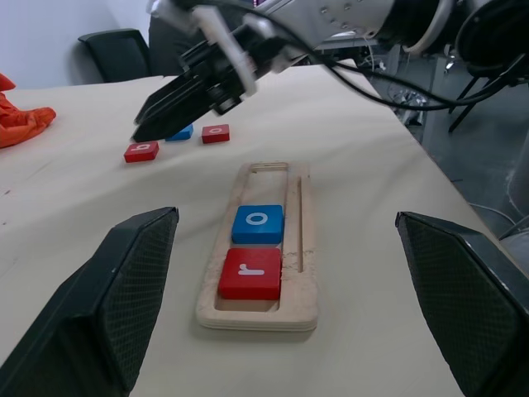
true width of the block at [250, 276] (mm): 30
